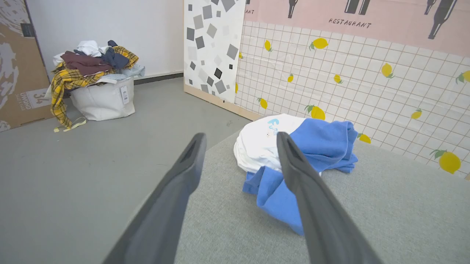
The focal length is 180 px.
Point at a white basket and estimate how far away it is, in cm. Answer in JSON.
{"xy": [97, 100], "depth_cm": 104.6}
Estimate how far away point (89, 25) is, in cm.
123.2
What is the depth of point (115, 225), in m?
0.611
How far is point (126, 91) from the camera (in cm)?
112.3
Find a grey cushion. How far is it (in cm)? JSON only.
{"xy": [404, 199], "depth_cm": 29.3}
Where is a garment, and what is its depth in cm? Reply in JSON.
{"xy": [324, 139], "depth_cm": 28.2}
